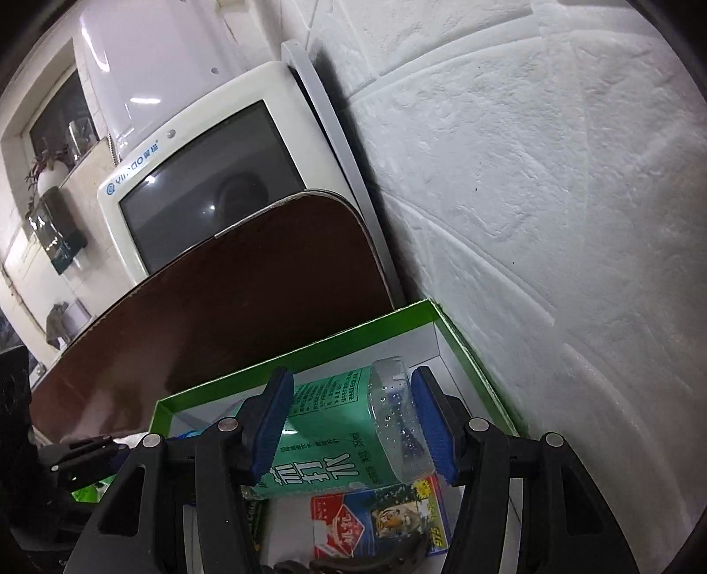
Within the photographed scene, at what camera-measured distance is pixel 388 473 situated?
0.095 m

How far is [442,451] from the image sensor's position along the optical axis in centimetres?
7.1

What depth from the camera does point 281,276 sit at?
179 mm

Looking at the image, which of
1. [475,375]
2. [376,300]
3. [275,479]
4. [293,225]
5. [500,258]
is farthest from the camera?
[376,300]

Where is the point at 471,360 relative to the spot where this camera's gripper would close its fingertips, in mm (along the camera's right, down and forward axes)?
(66, -4, 11)

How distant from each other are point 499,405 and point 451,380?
9.3cm

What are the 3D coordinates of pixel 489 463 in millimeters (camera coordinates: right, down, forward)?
(36, 43, 56)

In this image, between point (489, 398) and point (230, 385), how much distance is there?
197mm

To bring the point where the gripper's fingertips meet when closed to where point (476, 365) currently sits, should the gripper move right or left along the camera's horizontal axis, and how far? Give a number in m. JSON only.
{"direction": "right", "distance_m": 0.068}

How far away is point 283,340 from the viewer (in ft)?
0.678

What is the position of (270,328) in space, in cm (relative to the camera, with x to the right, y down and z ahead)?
(-6.2, 2.0, 19.9)

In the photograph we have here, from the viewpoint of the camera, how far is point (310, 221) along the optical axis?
163mm

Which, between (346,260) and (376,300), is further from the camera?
(376,300)

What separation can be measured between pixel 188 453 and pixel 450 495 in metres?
0.147

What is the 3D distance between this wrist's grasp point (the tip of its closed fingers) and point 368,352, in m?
0.080

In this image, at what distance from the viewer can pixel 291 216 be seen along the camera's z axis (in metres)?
0.159

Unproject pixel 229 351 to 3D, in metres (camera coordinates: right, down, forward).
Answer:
(-0.100, 0.040, 0.203)

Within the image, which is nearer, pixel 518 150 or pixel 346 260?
pixel 518 150

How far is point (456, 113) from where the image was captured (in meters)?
0.063

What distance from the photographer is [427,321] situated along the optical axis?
201 millimetres

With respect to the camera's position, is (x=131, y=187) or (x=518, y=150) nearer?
(x=518, y=150)

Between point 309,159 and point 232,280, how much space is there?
105 mm

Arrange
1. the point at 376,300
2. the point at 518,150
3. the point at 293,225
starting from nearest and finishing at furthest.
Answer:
the point at 518,150
the point at 293,225
the point at 376,300

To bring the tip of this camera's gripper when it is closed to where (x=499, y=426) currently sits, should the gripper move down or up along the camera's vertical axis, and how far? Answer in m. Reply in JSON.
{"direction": "down", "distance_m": 0.029}

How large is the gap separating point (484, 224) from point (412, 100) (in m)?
0.055

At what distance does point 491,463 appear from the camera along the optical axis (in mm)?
56

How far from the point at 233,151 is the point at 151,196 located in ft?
0.275
